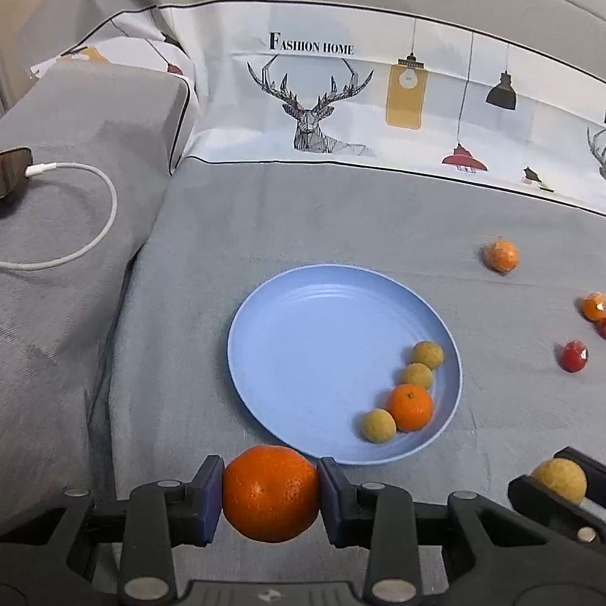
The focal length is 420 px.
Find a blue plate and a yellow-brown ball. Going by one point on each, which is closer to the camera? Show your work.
Blue plate: pixel (302, 338), depth: about 36.6 cm
Yellow-brown ball: pixel (378, 426), depth: about 30.7 cm
Depths: 30.7 < 36.6
Closer: yellow-brown ball
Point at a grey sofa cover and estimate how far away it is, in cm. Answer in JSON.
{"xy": [398, 213], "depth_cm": 49.0}
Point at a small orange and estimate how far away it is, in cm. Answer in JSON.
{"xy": [410, 407], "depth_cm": 30.9}
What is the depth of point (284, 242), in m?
0.446
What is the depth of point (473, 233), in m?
0.480
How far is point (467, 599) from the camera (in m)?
0.054
